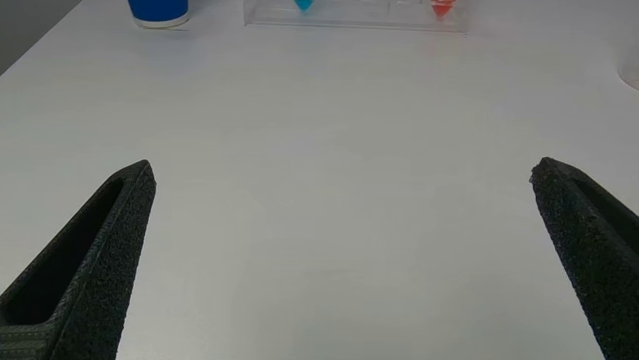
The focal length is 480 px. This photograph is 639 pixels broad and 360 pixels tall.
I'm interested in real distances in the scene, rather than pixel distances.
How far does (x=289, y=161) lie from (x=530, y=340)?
18.8 centimetres

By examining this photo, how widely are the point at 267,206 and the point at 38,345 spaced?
0.242 metres

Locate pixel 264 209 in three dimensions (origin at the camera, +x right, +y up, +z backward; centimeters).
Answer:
(-3.5, -1.9, -30.6)

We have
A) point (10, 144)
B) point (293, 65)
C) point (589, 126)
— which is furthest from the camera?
point (293, 65)

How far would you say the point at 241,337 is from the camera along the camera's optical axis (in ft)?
0.782

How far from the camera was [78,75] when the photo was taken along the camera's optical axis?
1.395 ft

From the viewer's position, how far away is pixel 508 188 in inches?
12.99

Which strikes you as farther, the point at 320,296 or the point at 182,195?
the point at 182,195

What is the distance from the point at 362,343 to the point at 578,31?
0.472 meters

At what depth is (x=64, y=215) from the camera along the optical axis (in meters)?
0.297

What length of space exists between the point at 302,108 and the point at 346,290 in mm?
182

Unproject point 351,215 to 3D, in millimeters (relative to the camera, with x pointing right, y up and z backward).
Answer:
(20, -22, -305)

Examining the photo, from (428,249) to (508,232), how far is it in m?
0.055

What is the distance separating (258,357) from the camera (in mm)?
230

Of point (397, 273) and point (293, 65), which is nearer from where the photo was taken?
point (397, 273)

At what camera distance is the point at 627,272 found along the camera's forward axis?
0.086 metres

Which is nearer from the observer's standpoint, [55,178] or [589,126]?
[55,178]

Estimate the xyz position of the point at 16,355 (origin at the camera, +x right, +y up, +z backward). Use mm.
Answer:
(-43, -25, -66)

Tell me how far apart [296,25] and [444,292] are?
1.184 feet

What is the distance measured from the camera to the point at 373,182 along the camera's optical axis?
329 millimetres

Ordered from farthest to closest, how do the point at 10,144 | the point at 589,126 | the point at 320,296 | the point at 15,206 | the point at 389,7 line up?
the point at 389,7 → the point at 589,126 → the point at 10,144 → the point at 15,206 → the point at 320,296

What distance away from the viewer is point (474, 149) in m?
0.363

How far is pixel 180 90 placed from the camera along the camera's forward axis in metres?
0.414
